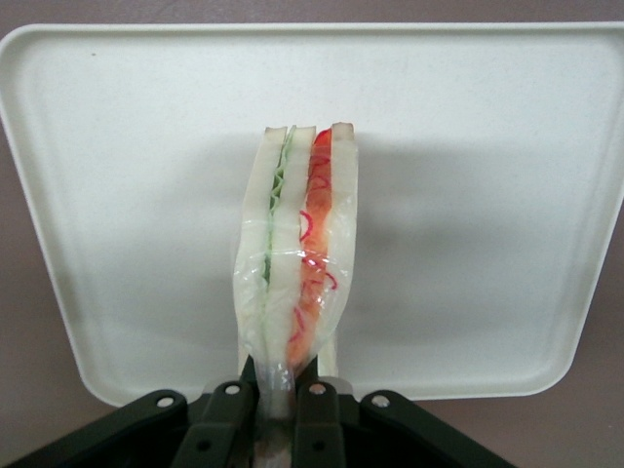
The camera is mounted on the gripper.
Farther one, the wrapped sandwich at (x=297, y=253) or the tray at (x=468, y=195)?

tray

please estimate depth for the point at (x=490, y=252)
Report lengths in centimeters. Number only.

26.6

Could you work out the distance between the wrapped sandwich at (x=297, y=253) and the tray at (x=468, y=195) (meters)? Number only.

0.156

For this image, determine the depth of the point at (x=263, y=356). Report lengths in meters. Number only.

0.133

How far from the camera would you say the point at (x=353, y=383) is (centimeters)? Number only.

30.6

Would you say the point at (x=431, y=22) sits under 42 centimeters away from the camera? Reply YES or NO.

YES

